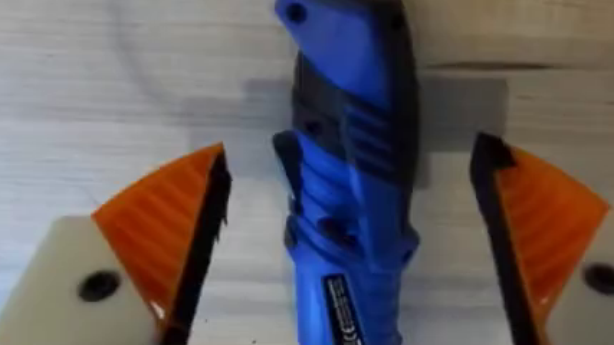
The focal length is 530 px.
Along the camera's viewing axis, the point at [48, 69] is 21.9 centimeters out.
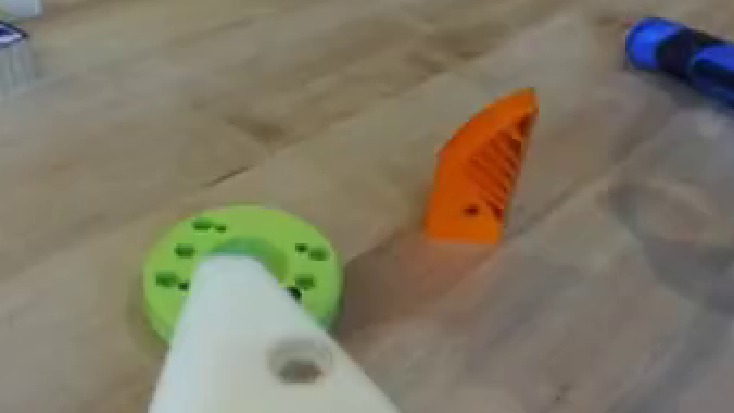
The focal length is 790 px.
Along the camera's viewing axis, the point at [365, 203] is 43.2 centimeters out.
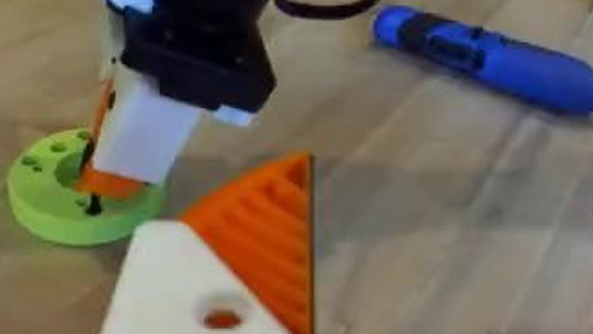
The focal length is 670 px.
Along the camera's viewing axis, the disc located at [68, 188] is 37.2 centimeters out.
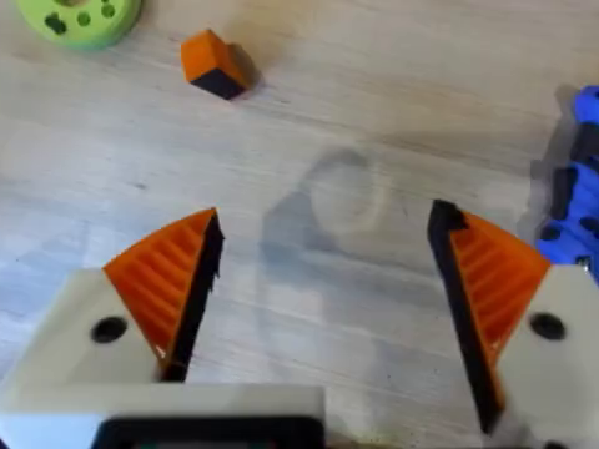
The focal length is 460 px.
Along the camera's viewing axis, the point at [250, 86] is 34.1 centimeters out.
